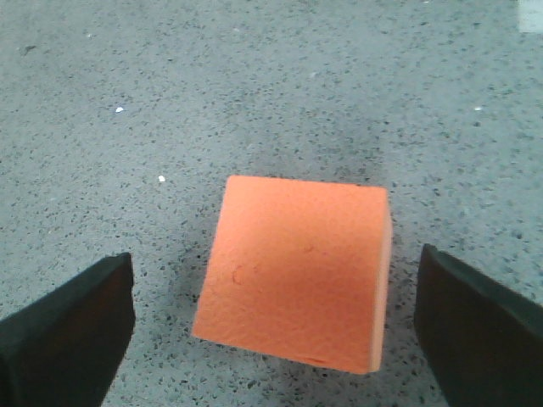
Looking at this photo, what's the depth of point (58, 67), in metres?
I'd estimate 0.308 metres.
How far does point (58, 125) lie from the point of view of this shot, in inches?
About 11.2 inches from the camera.
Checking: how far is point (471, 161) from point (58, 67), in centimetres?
Around 28.4 centimetres, point to point.
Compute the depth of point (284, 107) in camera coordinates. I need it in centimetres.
The depth is 23.7 centimetres.
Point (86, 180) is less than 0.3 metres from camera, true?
Yes.
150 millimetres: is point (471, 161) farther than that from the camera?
Yes.
